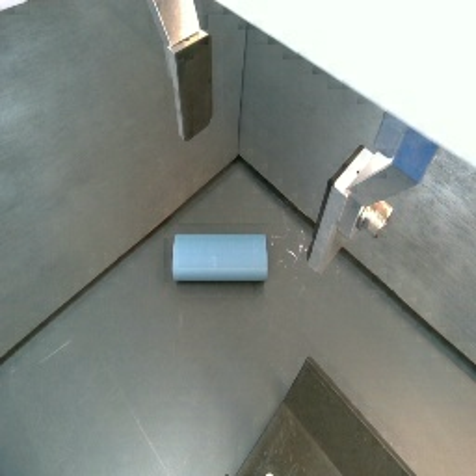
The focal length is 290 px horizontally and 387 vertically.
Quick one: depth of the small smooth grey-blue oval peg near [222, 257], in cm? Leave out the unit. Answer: 31
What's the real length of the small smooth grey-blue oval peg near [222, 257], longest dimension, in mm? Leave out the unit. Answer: 100
